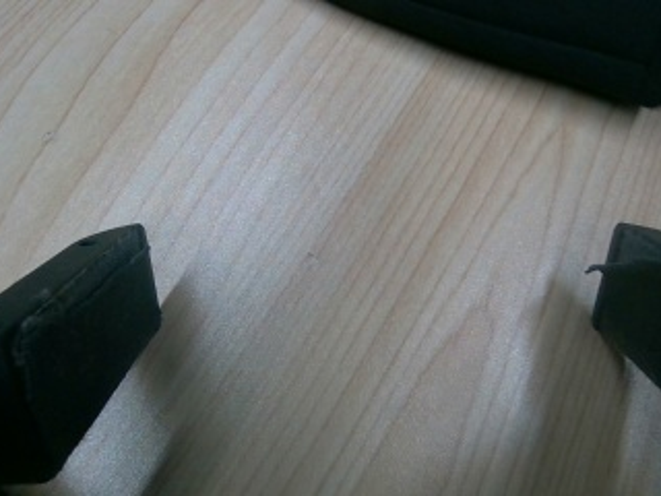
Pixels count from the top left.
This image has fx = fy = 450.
What distance separates the point located at (544,40) from the camera (cm)? Answer in JSON.
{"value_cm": 11.3}
Based on this photo, what's the distance between the desk located at (319,207) and pixel (65,147) (cm)? Answer in JSON.
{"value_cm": 6.6}
Based on this photo, what's the distance between pixel (108,139) and pixel (234,261) (cm)? Answer in JSON.
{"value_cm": 4.8}
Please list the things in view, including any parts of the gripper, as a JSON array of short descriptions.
["left gripper finger", "right gripper finger", "black object at the top right edge", "light wood-grain surface"]
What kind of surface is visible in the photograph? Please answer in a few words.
A light wood-grain surface.
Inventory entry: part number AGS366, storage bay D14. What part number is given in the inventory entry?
The part number given in the entry is AGS366.
depth from camera for the desk located at (319,207)
In cm, please. Answer in JSON.
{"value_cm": 10.6}
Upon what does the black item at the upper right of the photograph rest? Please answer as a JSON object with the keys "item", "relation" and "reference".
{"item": "black item at the upper right", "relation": "on", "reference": "wood-grain surface"}
